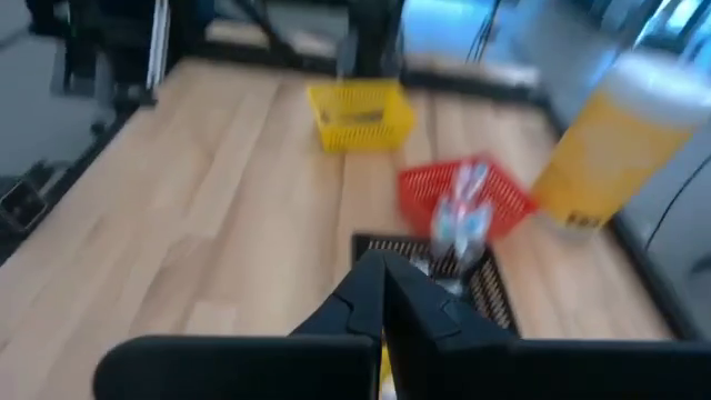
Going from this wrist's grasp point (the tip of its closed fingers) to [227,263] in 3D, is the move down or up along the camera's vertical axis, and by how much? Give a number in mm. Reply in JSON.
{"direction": "down", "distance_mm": 49}

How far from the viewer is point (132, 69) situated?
63.3cm

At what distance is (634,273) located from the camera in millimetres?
461

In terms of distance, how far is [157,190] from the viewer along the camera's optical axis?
0.46 m

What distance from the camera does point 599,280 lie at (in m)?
0.45

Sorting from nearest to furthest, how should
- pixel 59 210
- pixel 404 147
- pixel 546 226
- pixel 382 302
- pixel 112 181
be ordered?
pixel 382 302, pixel 59 210, pixel 112 181, pixel 546 226, pixel 404 147

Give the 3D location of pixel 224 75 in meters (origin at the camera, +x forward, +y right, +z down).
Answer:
(0.668, -0.236, -0.235)

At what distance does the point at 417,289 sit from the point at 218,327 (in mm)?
321

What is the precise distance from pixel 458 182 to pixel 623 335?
0.813 ft

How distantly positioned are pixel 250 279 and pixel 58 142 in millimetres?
345

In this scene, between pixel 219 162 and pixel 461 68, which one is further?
pixel 461 68

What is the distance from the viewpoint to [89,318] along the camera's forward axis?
0.34 m

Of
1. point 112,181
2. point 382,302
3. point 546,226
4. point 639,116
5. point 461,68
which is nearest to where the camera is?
point 382,302

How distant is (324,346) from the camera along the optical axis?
0.117 feet

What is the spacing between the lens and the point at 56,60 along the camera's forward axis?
0.62 m

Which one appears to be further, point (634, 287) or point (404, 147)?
point (404, 147)

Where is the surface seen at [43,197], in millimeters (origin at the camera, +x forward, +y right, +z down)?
(405, -348, -5)

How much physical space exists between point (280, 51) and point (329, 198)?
366 millimetres

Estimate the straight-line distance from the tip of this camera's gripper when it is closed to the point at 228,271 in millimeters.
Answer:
320

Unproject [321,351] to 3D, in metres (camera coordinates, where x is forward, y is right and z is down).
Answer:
(0.035, -0.003, 0.014)

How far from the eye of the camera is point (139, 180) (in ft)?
1.52

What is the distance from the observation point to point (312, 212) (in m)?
0.46

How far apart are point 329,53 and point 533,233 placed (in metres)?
0.53

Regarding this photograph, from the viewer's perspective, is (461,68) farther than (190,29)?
Yes

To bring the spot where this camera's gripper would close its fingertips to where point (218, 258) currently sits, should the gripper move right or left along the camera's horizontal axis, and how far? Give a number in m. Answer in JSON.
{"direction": "left", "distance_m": 0.159}

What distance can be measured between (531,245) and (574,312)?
9.6 centimetres

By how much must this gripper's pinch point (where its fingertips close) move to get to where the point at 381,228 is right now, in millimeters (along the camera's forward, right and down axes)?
(350, 27, 15)
